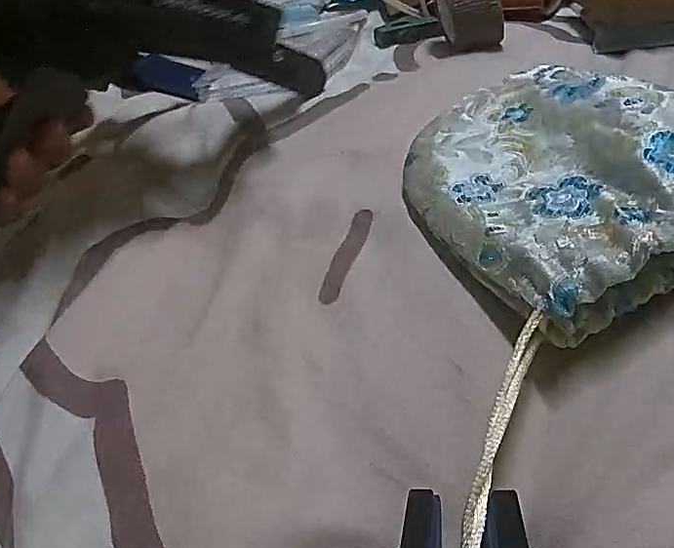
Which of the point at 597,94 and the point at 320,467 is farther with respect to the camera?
the point at 597,94

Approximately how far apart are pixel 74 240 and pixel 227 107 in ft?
0.342

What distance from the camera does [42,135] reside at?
0.208 metres

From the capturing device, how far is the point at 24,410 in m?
0.154

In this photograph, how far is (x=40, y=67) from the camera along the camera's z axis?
192mm

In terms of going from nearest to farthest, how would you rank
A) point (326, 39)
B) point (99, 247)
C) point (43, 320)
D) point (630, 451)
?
point (630, 451)
point (43, 320)
point (99, 247)
point (326, 39)

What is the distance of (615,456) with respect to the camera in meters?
0.103

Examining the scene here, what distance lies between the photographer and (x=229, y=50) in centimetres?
21.0

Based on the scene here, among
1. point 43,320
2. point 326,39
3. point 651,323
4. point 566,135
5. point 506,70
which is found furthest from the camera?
point 326,39

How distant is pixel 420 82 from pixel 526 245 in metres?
0.148

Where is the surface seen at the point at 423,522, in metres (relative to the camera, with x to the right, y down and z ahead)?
(0.014, 0.043, 0.098)

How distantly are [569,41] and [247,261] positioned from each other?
0.642 feet

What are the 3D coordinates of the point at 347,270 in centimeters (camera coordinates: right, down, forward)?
(0.3, -0.1, 16.9)

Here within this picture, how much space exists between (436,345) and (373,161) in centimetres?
9.4

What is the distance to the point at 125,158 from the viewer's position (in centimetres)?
28.5

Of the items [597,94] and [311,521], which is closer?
[311,521]

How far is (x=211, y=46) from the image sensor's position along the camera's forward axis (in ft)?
0.678

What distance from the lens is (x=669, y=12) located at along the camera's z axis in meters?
0.232

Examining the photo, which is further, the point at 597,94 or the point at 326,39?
the point at 326,39

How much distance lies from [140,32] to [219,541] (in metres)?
0.165

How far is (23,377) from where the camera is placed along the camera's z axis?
165 millimetres

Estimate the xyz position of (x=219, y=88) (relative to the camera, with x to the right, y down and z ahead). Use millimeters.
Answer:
(-67, -103, 320)

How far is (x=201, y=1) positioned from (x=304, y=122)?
0.077m
